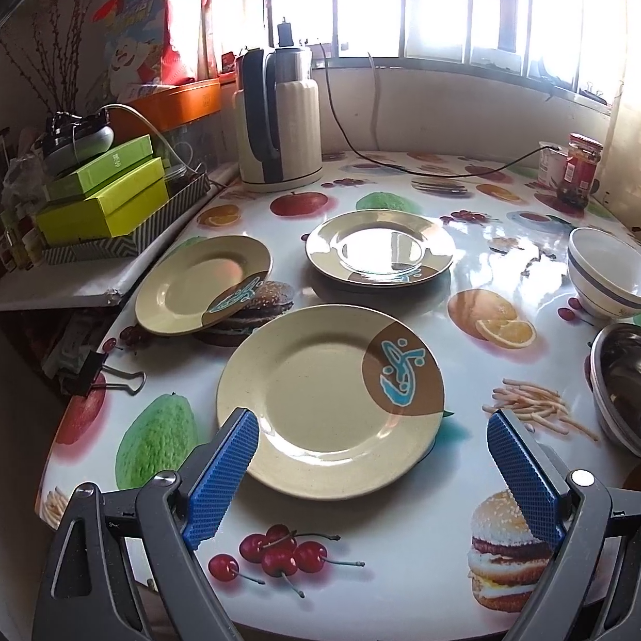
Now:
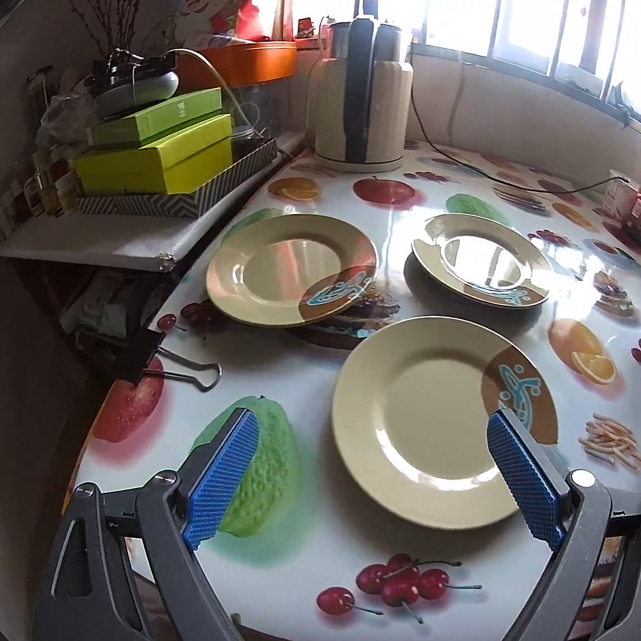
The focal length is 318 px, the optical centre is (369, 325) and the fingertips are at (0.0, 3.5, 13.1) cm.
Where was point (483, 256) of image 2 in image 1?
[381, 244]
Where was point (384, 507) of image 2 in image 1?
[261, 481]
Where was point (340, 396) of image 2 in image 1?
[224, 386]
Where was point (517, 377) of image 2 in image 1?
[400, 351]
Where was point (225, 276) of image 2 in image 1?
[150, 300]
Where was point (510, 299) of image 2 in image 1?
[399, 278]
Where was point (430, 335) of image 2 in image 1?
[311, 324]
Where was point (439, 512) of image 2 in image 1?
[316, 484]
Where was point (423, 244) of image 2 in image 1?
[318, 244]
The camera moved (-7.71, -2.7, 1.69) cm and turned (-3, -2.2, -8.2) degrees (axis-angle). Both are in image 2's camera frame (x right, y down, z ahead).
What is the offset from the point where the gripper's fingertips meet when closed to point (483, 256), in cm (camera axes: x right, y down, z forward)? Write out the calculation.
In image 1: (381, 244)
Lens distortion: too large to triangulate
Estimated depth ≈ 30.1 cm
Right of the camera ≈ 11.6 cm
Down from the camera ≈ -7.0 cm
Offset = (right, down, depth) − fingertips = (11.6, -7.0, 30.1) − (0.0, 3.5, 13.1) = (11.6, -10.5, 17.0) cm
Between the fingers? no
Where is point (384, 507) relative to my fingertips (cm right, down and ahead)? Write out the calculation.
In image 1: (261, 481)
Lens distortion: too large to triangulate
Estimated depth ≈ 14.4 cm
Right of the camera ≈ 0.8 cm
Down from the camera ≈ 9.3 cm
Offset = (right, down, depth) − fingertips = (0.8, 9.3, 14.4) − (0.0, 3.5, 13.1) = (0.8, 5.8, 1.3) cm
Between the fingers? no
